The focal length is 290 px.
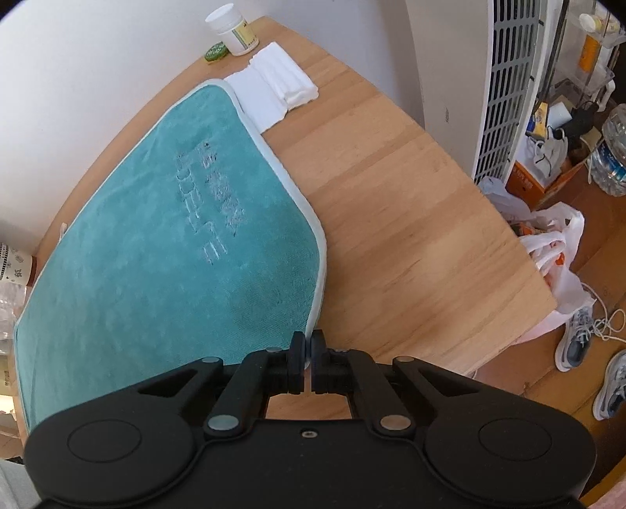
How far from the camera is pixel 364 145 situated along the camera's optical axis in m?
0.184

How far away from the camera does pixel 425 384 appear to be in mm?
72

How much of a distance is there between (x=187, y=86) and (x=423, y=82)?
35.3 cm

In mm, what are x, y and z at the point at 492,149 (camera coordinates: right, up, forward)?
(297, 202, 384)

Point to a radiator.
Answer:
(508, 86)

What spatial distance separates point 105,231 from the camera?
0.269 meters

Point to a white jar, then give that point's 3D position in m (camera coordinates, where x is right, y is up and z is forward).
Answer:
[234, 31], at (-0.087, 0.269, 0.235)

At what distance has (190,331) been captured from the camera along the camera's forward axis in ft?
0.654

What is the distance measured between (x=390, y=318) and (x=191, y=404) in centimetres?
11.7

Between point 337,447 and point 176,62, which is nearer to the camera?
point 337,447

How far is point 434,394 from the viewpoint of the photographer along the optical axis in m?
0.066

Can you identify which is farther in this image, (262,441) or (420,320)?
(420,320)

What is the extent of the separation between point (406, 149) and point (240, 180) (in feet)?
0.408

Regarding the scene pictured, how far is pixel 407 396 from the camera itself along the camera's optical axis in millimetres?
76

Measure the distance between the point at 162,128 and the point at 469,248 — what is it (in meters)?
0.324

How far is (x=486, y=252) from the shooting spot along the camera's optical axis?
0.466 feet

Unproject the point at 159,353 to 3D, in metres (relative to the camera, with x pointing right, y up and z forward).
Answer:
(-0.123, -0.066, 0.206)

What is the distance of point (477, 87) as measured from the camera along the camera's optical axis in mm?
259

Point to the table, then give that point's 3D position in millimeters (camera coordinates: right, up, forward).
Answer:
(398,243), at (50, 17, 162)
